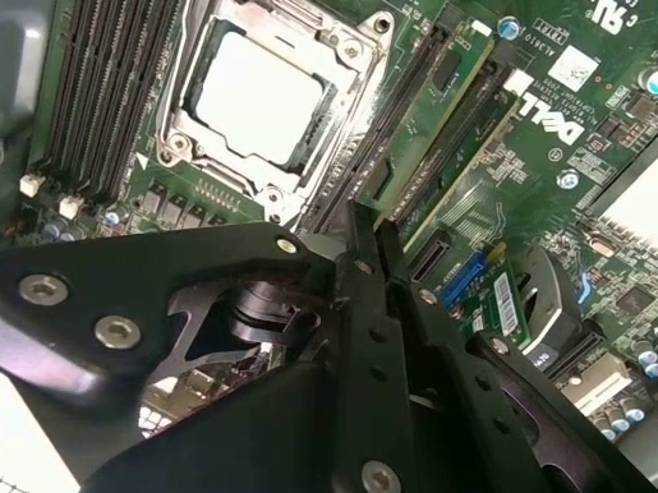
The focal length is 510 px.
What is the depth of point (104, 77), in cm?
21.3
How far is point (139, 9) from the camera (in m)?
0.194
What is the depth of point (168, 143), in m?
0.218
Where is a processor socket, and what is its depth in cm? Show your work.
Pixel: (272, 86)
Endpoints: (174, 63), (365, 128)
Size in pixels = sqrt((365 - 174)**2 + (128 - 63)**2) = 202 px
Actual size ~ 8.1 cm
Depth = focal length * actual size / size in pixels = 510 * 8.1 / 202 = 20.5 cm
